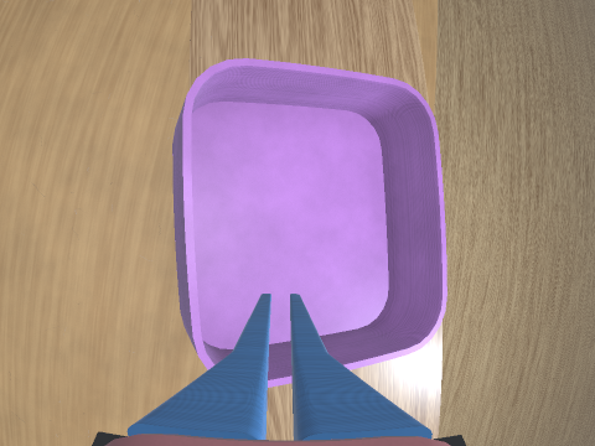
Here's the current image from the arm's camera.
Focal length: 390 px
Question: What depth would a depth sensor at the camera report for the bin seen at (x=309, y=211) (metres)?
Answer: 0.352 m or so.

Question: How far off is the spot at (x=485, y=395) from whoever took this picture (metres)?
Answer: Roughly 1.655 m from the viewpoint.

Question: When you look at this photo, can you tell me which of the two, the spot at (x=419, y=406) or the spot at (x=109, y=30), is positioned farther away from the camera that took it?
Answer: Probably the spot at (x=419, y=406).

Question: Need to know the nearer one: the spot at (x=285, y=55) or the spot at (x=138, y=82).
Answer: The nearer one is the spot at (x=138, y=82).

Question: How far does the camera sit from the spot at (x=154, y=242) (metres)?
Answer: It's 0.302 m away.

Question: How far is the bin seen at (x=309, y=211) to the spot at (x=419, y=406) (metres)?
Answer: It's about 0.268 m.

